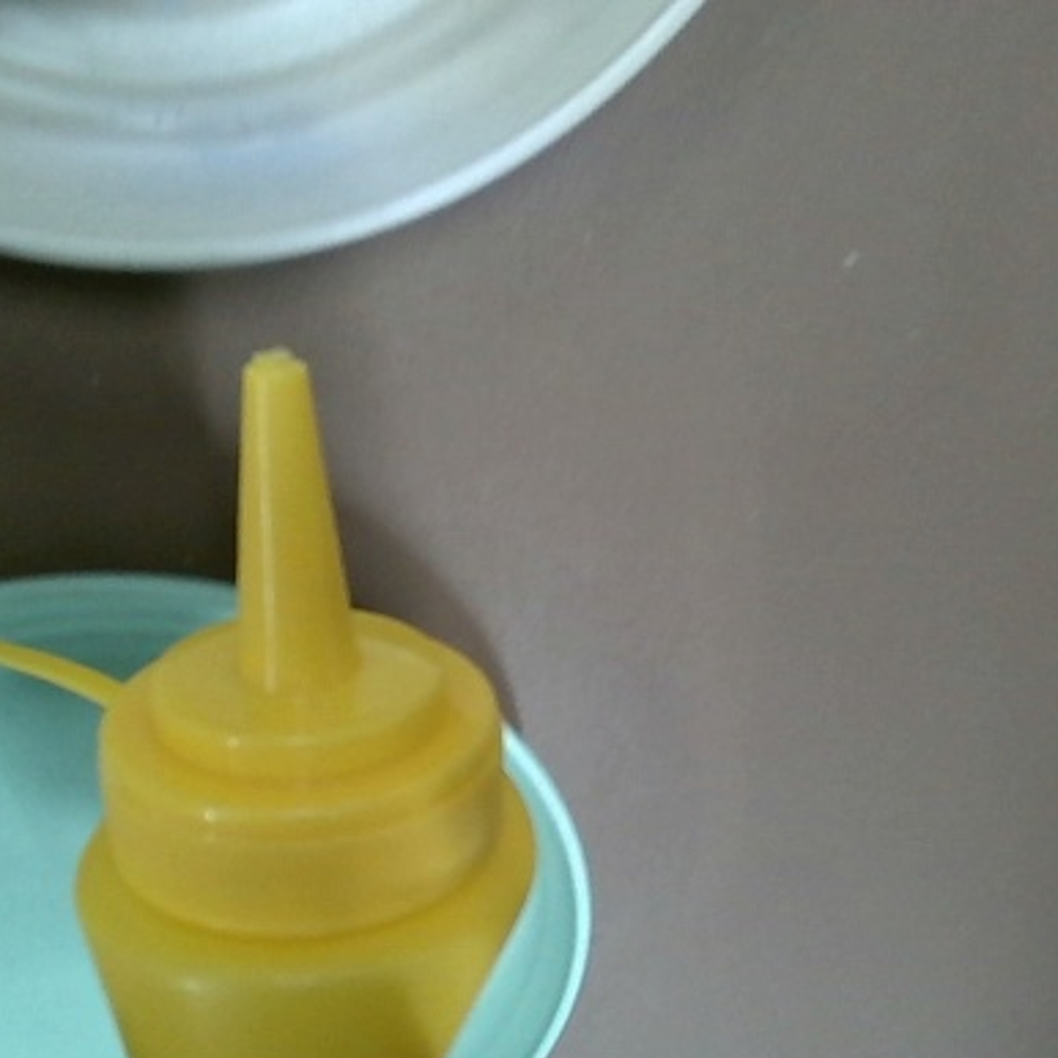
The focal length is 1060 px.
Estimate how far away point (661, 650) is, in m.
0.24
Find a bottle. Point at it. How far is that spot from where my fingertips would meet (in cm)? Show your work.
Where the fingertips would meet: pixel (364, 1048), depth ≈ 16.4 cm
Bottle: pixel (300, 905), depth ≈ 9.3 cm
Forward = object depth − fingertip depth = 9.3 − 16.4 = -7.1 cm
Right of the fingertips ≈ -0.1 cm
Down from the fingertips ≈ -3.8 cm
Straight-line distance = √(forward² + right² + down²) = √((-7.1)² + (-0.1)² + (-3.8)²) = 8.1 cm
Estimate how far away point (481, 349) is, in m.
0.20
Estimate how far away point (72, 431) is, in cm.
18.8
